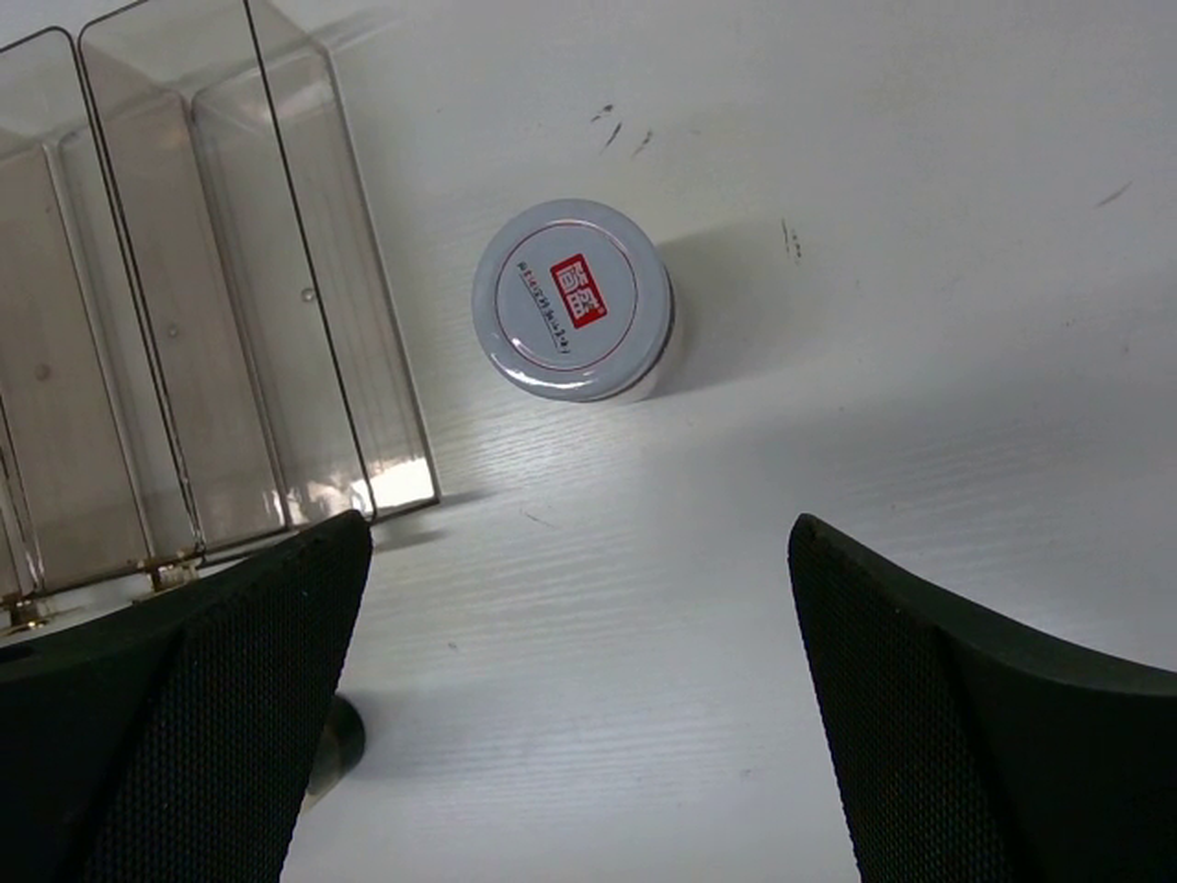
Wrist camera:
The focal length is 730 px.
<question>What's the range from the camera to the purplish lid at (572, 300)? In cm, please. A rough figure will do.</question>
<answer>22 cm or so.</answer>
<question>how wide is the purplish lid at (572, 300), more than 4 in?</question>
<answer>Nope</answer>
